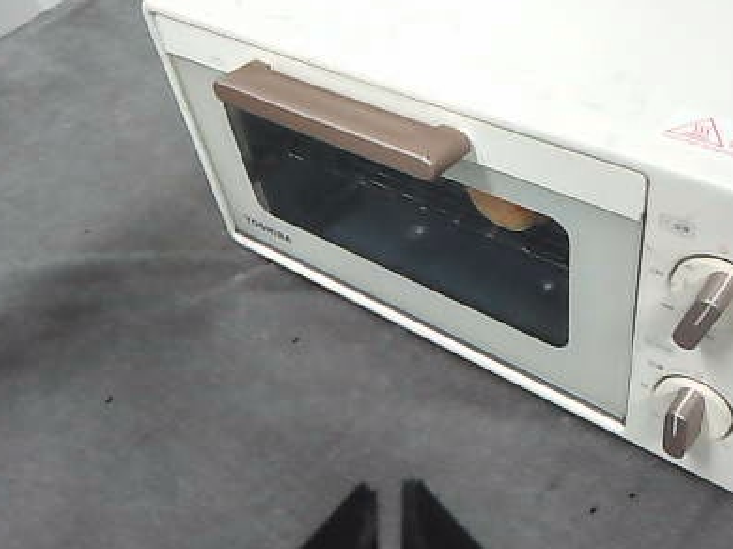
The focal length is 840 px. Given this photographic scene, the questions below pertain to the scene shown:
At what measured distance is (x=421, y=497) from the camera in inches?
4.64

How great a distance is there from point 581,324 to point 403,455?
0.134 metres

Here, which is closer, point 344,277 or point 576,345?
point 576,345

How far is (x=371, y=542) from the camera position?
0.346 feet

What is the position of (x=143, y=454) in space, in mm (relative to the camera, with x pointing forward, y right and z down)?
(501, -132, 106)

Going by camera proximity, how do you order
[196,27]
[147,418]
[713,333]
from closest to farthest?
1. [713,333]
2. [196,27]
3. [147,418]

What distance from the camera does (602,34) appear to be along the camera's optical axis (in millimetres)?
374

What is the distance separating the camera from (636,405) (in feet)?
1.333

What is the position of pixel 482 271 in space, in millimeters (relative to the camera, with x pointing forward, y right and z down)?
(471, 65, -2)

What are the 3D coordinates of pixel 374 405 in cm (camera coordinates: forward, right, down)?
(50.0, 0.5, 7.8)

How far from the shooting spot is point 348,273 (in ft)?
1.751

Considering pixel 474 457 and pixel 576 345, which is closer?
pixel 576 345

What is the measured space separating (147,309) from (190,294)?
3.1cm

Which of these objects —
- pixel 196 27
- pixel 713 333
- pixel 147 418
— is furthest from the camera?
pixel 147 418

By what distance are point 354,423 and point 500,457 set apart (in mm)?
88

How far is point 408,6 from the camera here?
0.416 meters

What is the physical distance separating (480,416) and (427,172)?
181 millimetres

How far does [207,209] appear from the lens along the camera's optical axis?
2.144 ft

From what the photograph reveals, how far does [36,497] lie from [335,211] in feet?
0.810

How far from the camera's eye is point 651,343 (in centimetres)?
37.0

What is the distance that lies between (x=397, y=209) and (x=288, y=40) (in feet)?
0.501

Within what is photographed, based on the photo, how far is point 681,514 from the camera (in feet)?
1.391

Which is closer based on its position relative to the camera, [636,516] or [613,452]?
[636,516]
